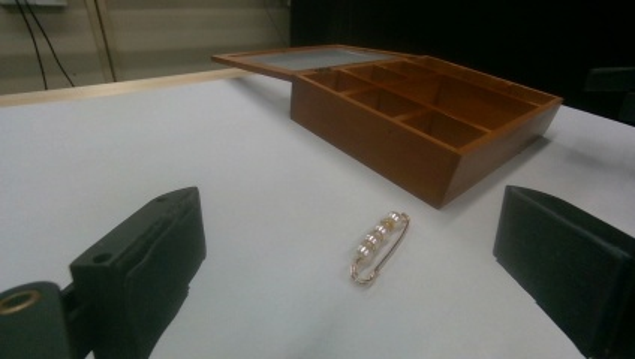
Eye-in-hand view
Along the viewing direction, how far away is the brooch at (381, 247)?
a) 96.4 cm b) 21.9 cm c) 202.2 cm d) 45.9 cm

b

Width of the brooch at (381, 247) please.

2.0 cm

